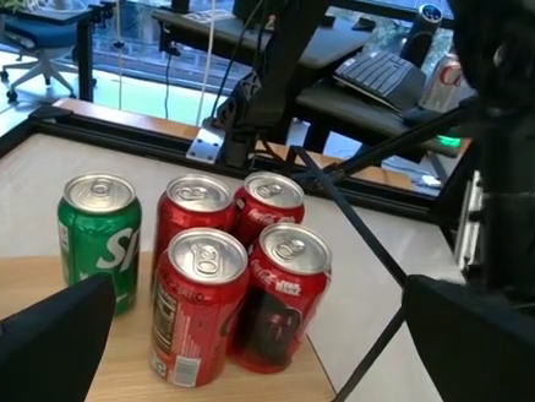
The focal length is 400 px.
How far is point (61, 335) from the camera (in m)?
0.08
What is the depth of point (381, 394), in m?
0.39
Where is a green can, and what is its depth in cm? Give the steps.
Position in the image: (98, 233)
Endpoints: (59, 243), (140, 243)
Apparent span = 140 - 59 = 81 px
Physical span ~ 6.2 cm
Depth = focal length * physical span / apparent span = 400 * 6.2 / 81 = 30.6 cm
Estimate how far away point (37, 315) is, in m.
0.08
